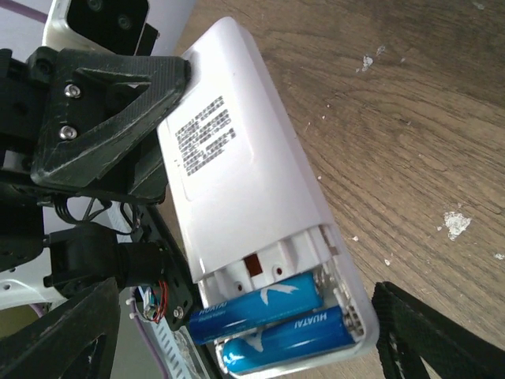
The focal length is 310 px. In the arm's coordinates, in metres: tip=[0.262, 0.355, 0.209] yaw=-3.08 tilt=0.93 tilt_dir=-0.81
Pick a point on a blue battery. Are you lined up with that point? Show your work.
Blue battery: pixel (293, 296)
Spot straight below the gripper: (256, 300)
Gap right in the image ≈ 0.013 m
Gap up in the image ≈ 0.001 m
Image right, in the arm's axes = (cos(yaw), sin(yaw)) = (cos(-3.08), sin(-3.08)) = (-0.998, -0.062)
Image up, in the arm's axes = (-sin(yaw), cos(yaw)) = (0.062, -0.998)
Move = gap right × image right + gap up × image up = 0.013 × (-0.998, -0.062) + 0.001 × (0.062, -0.998) = (-0.013, -0.002) m
Target = tip + move = (0.262, 0.355) + (-0.013, -0.002) = (0.249, 0.353) m
Length of the move = √((-0.013)² + (-0.002)²) = 0.013 m
Lined up (within 0.02 m)? 0.013 < 0.02, so yes
